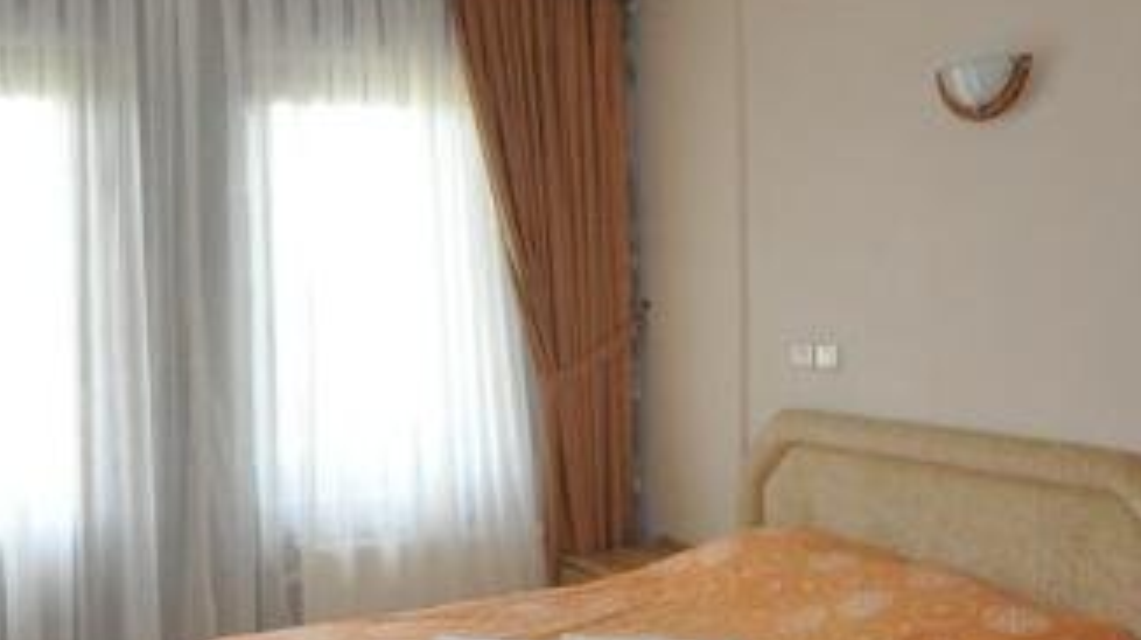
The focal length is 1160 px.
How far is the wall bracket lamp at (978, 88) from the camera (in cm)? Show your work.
Edge pixels: (935, 94), (1034, 76)
True size ≈ 27.5 cm
Size in pixels = sqrt((1034 - 935)^2 + (94 - 76)^2) = 101 px
Depth = focal length * true size / size in pixels = 1160 * 27.5 / 101 = 315.8 cm
